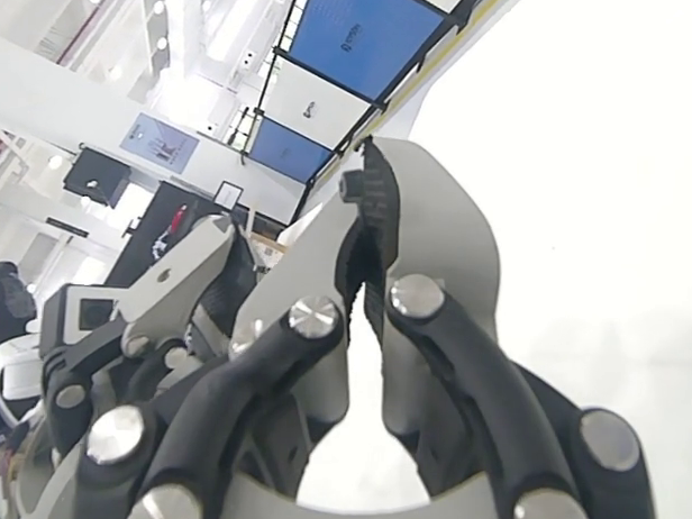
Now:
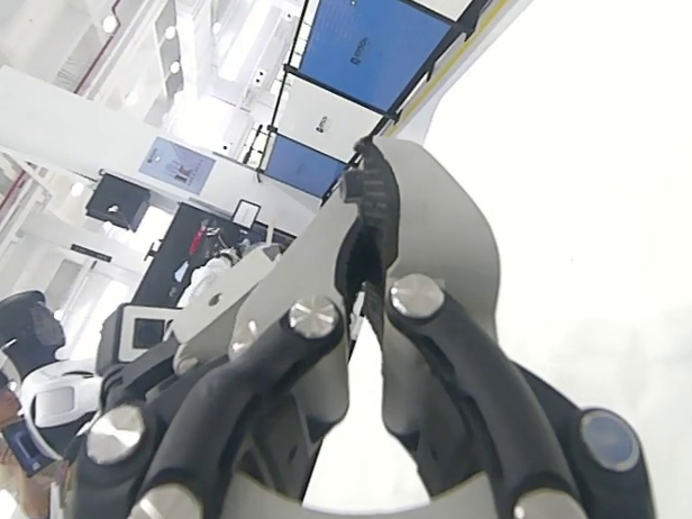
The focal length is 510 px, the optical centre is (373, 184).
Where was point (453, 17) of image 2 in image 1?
[446, 8]
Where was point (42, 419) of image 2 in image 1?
[9, 392]
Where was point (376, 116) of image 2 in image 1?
[364, 104]
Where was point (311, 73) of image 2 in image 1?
[301, 57]
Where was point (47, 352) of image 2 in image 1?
[18, 324]
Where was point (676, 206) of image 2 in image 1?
[661, 210]
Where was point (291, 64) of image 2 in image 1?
[281, 47]
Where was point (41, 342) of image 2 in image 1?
[11, 314]
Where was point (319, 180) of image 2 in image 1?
[304, 165]
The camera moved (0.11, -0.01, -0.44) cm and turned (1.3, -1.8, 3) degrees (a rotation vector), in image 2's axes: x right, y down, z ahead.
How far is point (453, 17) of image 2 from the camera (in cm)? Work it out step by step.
In image 1: (446, 8)
Lens distortion: small
With the camera's turn undone = (446, 8) rotated by (-1.3, 1.8, -3) degrees = (453, 16)
Disparity in y = 16 - 17 = -1 px, too small to triangulate
Depth ≈ 308.4 cm
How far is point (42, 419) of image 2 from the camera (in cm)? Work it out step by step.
In image 1: (9, 392)
Lens distortion: too large to triangulate
Depth ≈ 136.1 cm
